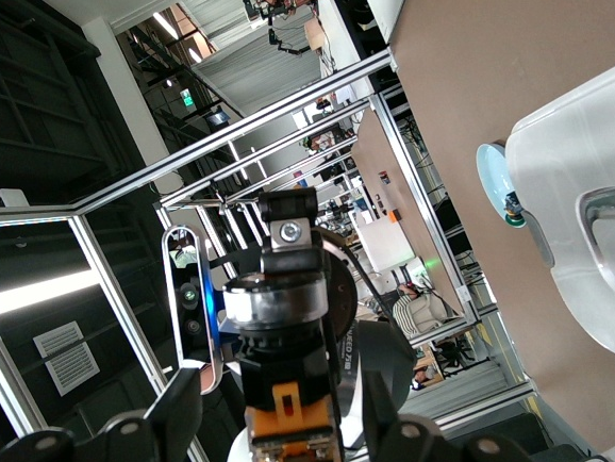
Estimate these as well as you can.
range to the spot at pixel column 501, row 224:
96.3 cm.
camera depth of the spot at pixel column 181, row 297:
22.8 cm.
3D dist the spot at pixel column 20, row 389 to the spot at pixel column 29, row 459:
107.8 cm.
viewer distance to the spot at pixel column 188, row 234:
23.0 cm.
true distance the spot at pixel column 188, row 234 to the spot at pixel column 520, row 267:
93.2 cm.
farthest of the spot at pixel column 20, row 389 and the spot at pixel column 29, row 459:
The spot at pixel column 20, row 389.
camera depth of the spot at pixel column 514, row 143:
38.0 cm.
